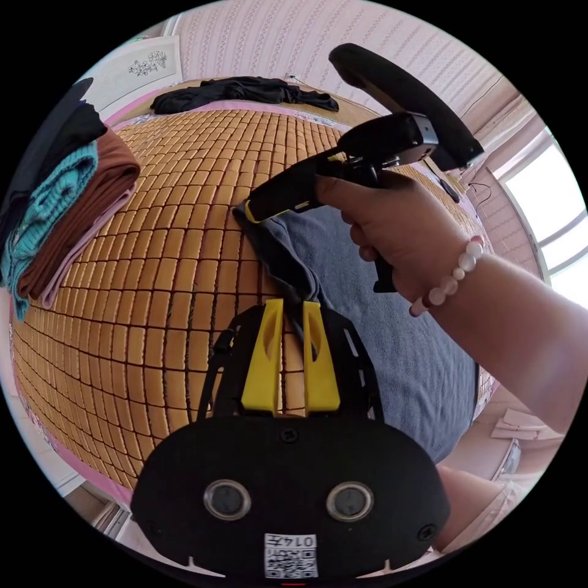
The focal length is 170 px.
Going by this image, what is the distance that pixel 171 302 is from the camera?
0.161 m

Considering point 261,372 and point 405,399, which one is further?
point 405,399

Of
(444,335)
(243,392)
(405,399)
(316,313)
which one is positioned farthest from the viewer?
(444,335)

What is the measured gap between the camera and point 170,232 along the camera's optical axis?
178 mm

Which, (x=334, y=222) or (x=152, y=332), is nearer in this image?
(x=152, y=332)

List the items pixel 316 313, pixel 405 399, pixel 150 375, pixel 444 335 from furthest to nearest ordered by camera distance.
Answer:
pixel 444 335, pixel 405 399, pixel 150 375, pixel 316 313

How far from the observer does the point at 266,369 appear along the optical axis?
0.073 metres

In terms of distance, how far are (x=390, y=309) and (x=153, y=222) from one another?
366mm

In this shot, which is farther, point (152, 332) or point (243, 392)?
point (152, 332)

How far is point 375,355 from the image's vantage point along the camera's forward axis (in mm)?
209

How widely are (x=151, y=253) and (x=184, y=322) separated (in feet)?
0.338

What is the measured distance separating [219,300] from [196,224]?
109mm

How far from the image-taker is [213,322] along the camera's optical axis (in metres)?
0.169

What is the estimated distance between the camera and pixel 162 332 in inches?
5.83

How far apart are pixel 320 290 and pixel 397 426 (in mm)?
240

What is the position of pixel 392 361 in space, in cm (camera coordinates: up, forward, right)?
(-8.9, 21.5, 14.0)

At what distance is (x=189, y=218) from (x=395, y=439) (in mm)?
278

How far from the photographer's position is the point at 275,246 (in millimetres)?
202

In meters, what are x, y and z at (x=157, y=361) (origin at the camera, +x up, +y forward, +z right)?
(-0.065, 0.138, -0.144)

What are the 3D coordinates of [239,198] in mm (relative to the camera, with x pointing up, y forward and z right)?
(144, 216, -80)

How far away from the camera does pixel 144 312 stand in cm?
14.7

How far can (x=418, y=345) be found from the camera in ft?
0.778
